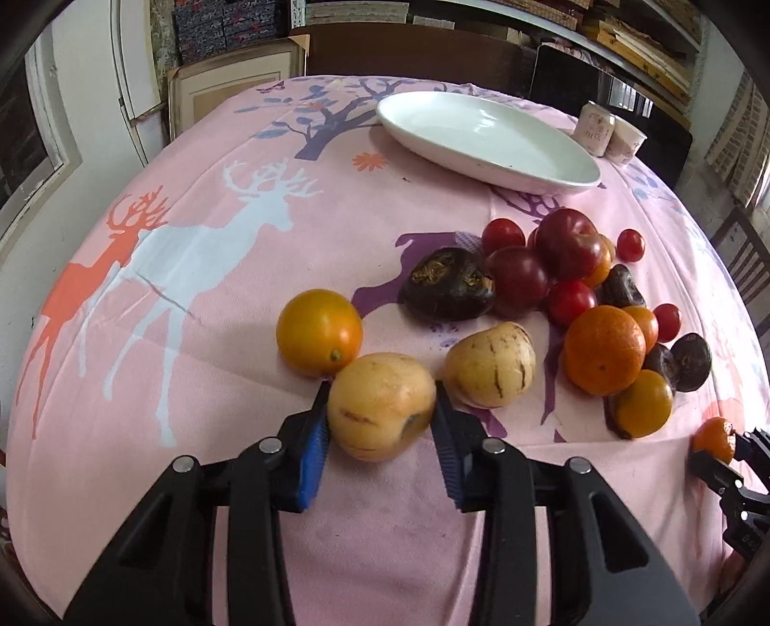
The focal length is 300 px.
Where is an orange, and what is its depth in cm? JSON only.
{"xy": [319, 331], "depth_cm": 11.0}
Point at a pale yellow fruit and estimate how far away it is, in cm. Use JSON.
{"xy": [380, 405], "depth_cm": 9.1}
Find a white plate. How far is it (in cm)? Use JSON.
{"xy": [485, 140], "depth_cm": 28.3}
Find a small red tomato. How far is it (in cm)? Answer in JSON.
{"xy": [501, 233], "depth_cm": 16.1}
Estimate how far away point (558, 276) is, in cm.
14.0
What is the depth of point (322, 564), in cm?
8.5
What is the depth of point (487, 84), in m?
0.826
